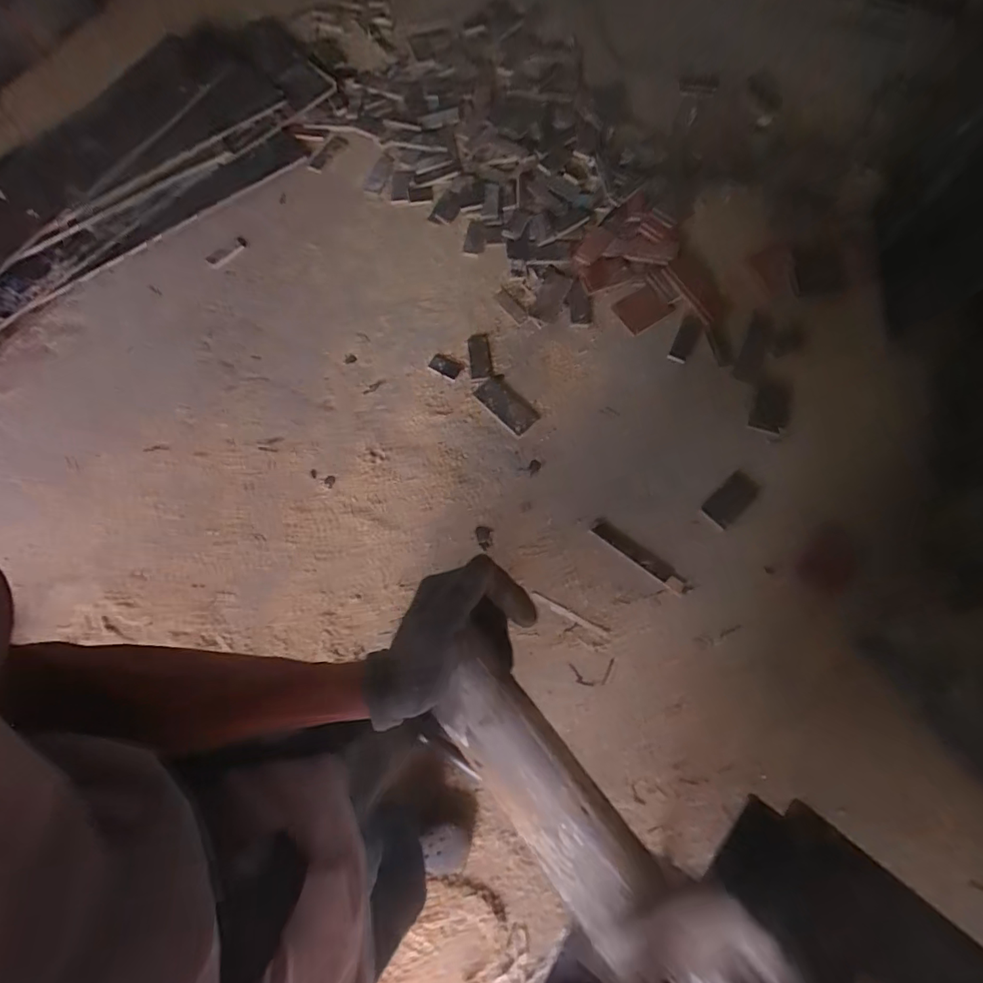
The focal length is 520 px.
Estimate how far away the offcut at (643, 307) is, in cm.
174.1
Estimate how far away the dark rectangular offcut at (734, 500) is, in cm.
150.8
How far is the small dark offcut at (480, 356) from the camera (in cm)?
165.7
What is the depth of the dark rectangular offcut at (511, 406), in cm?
160.7
